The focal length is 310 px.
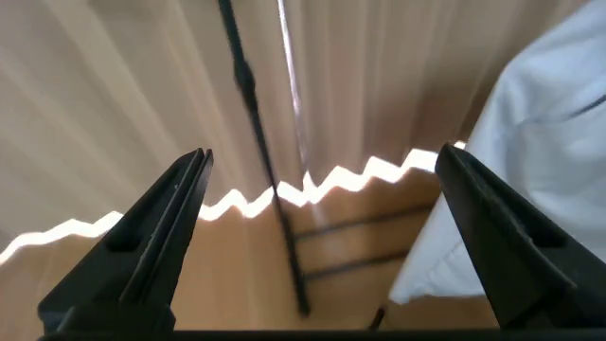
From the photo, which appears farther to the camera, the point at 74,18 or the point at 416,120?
the point at 416,120

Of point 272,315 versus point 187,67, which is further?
point 272,315

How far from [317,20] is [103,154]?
2.220 ft

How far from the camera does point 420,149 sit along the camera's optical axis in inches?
42.61

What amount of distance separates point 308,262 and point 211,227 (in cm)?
40.4

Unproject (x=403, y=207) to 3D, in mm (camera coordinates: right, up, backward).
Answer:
(400, -148, -1182)

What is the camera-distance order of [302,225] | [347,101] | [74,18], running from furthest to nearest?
[302,225] → [347,101] → [74,18]

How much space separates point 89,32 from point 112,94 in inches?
5.79

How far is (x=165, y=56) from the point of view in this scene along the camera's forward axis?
0.659m

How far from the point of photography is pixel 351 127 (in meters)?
0.937

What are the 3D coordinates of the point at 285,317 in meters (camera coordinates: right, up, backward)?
(-0.047, -0.484, -0.996)

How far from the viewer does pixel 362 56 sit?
74.7cm

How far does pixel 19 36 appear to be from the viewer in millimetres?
581

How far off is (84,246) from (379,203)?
1.177 m

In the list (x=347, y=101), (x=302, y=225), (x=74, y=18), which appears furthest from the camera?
(x=302, y=225)

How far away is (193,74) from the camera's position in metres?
0.703

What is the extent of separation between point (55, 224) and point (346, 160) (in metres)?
1.052

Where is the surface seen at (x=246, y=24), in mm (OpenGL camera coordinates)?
(-111, 302, -639)

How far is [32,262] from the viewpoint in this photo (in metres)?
1.188

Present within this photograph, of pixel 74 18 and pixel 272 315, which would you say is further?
pixel 272 315

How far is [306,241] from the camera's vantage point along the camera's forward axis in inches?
45.02

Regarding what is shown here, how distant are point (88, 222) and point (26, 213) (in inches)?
6.93

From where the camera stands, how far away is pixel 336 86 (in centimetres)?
80.6
